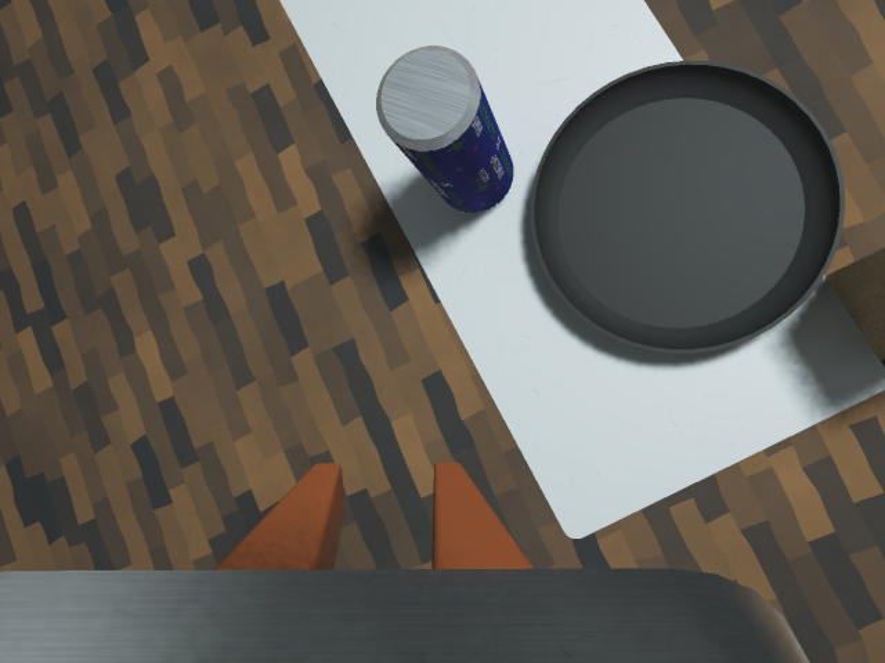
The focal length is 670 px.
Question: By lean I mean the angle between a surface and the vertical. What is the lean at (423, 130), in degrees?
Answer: 90

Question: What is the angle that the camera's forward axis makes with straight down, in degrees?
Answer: 14

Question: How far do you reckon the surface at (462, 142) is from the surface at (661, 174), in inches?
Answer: 6

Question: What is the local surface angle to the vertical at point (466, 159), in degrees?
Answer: 0

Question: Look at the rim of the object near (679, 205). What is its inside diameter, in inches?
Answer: 7

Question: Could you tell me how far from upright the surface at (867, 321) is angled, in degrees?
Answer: 0

